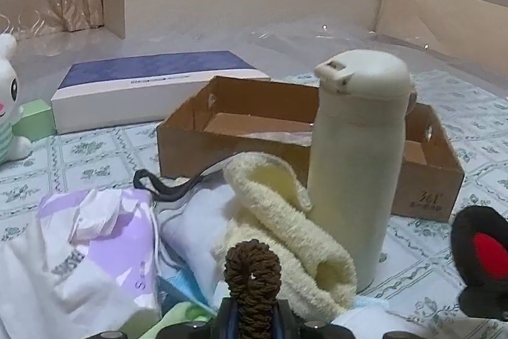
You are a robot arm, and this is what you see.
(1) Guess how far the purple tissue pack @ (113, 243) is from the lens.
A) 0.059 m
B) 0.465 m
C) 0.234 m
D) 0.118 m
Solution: C
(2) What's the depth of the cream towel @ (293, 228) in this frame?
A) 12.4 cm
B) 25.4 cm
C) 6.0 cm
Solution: B
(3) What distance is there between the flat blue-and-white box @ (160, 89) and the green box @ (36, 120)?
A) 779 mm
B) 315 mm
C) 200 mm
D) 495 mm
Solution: C
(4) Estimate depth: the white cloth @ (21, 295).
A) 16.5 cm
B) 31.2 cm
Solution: A
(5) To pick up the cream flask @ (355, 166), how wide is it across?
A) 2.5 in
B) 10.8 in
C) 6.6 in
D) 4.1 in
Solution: A
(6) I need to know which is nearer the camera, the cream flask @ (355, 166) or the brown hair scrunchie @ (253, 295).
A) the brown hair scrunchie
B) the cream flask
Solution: A
